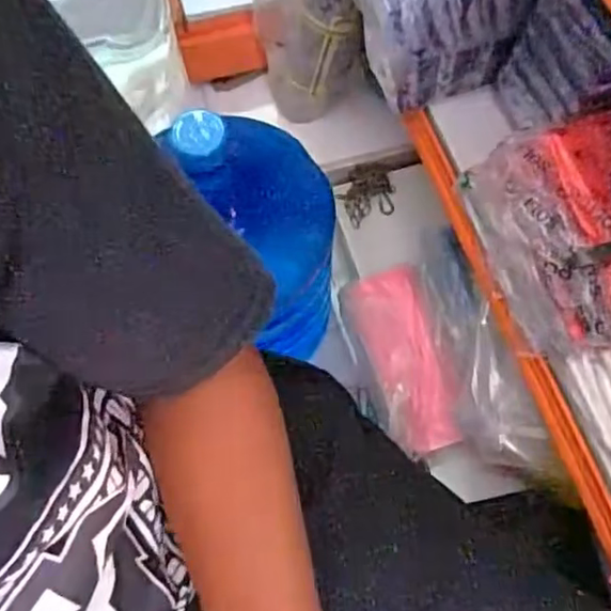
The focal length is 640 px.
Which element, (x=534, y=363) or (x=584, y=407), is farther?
(x=534, y=363)

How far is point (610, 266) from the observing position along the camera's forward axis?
0.510m

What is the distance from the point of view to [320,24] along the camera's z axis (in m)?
0.835

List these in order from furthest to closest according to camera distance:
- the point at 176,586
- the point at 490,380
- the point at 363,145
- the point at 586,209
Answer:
the point at 363,145, the point at 490,380, the point at 586,209, the point at 176,586

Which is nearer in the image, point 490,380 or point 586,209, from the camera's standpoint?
point 586,209

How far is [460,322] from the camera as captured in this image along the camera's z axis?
0.842 meters

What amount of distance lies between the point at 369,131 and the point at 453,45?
0.363 m

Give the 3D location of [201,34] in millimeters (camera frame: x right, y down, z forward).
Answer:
(-153, -402, 960)

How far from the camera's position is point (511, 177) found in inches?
22.14

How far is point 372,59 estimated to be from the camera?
71.4cm

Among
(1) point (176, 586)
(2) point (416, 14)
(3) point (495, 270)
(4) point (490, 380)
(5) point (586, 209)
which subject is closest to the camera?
(1) point (176, 586)

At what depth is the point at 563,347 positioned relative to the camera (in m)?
0.575

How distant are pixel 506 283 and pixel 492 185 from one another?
0.113 meters

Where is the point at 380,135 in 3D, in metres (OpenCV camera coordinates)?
(0.122, -0.274, 1.025)

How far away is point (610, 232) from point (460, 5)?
270mm

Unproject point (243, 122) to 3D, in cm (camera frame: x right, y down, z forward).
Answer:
(-7.2, -21.4, 75.4)

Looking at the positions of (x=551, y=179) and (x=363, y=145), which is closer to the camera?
(x=551, y=179)

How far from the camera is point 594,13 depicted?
22.36 inches

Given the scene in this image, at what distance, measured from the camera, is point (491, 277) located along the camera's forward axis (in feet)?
2.210

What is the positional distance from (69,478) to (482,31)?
0.648 metres

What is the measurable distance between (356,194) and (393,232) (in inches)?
3.44

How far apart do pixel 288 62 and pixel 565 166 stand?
1.605 ft

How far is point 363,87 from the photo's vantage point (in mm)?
1010
